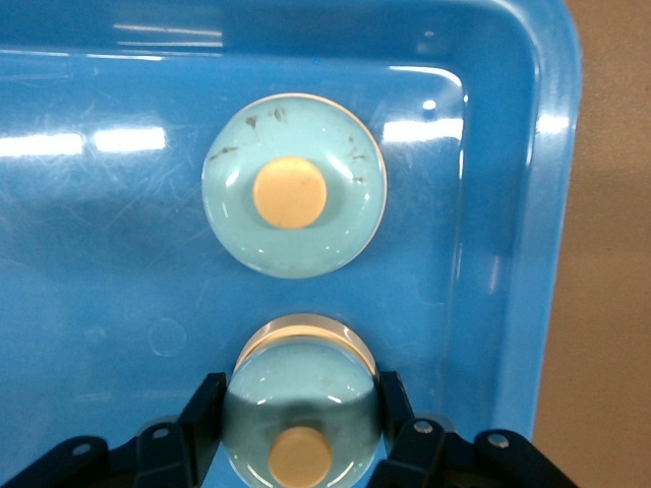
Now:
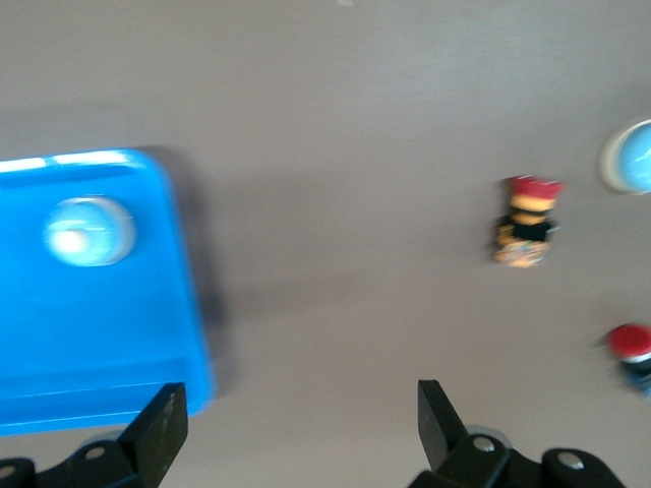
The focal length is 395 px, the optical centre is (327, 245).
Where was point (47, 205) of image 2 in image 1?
[193, 110]
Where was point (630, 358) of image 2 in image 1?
out of view
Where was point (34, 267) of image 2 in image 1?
[116, 259]
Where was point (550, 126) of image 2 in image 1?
out of view
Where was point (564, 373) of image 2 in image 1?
out of view
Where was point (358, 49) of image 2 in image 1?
out of view
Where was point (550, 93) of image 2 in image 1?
out of view
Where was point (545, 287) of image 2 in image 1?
out of view
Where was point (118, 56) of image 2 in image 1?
out of view
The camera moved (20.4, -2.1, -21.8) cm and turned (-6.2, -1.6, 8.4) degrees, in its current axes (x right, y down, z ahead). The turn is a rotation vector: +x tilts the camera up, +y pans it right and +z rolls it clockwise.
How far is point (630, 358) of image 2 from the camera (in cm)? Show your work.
Match in image 1: out of view, so can't triangulate
Depth by eye ≈ 37.9 cm
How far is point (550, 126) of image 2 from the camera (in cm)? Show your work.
Match in image 1: out of view, so can't triangulate
Depth by eye ≈ 34.4 cm
